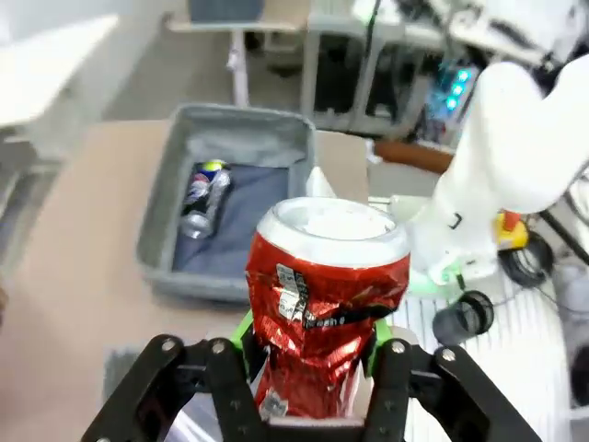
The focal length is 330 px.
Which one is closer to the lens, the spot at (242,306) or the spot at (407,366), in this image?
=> The spot at (407,366).
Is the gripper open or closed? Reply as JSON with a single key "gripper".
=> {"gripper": "closed"}
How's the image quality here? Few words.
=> Bright, slightly soft, blurry background.
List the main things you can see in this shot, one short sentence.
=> A crumpled can in a black gripper, a grey bin with another can in it, a white robot arm, a brown table surface and some cables.
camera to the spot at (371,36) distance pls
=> 124.4 centimetres.
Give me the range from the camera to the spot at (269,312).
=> 11.3 centimetres.
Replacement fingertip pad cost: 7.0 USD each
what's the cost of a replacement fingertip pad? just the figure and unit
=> 7.0 USD each
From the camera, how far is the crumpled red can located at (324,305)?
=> 10.3 centimetres.
